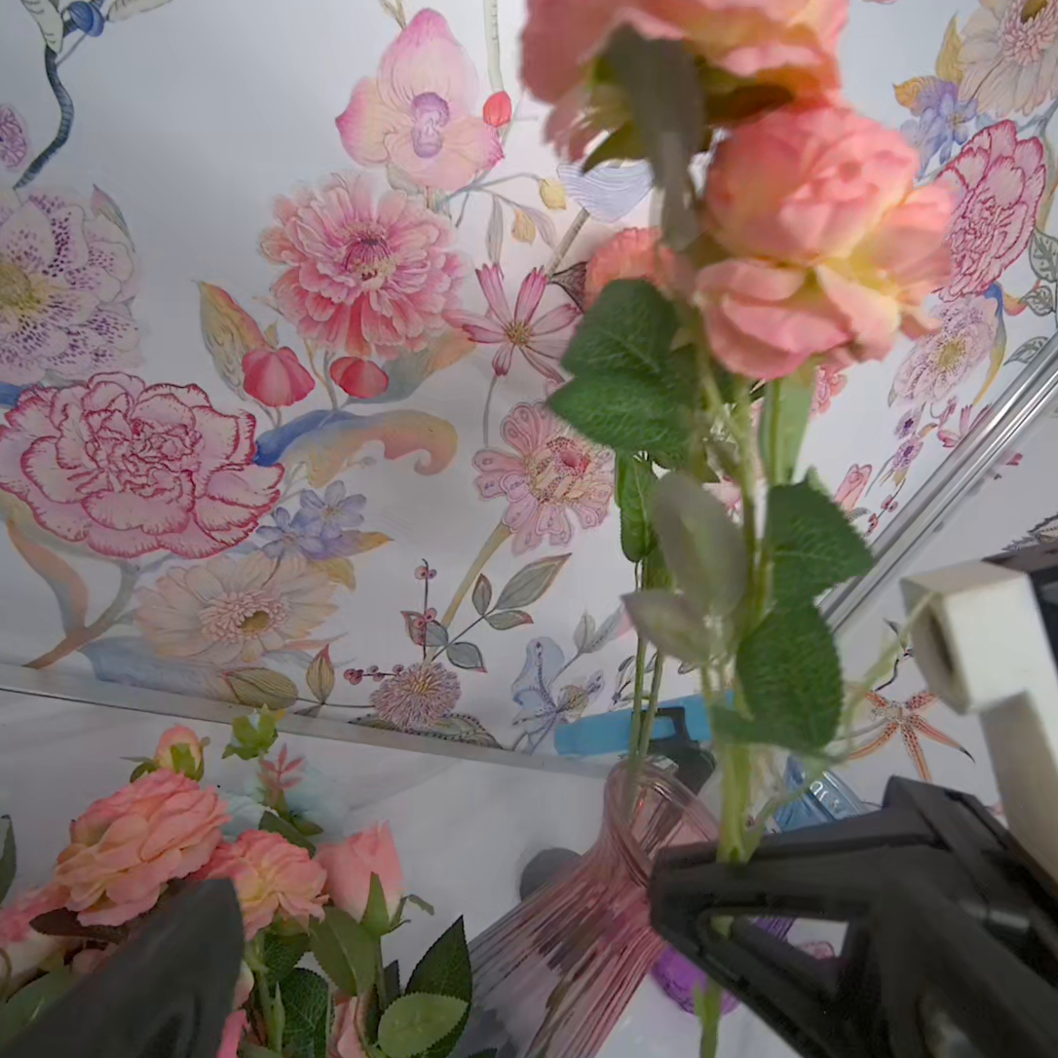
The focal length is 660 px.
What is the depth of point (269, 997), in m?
0.303
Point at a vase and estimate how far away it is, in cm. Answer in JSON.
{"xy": [575, 948], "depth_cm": 36.1}
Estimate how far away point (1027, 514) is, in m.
0.755
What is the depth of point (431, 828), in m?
0.558
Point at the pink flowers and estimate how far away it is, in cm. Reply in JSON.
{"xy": [141, 846], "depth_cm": 28.0}
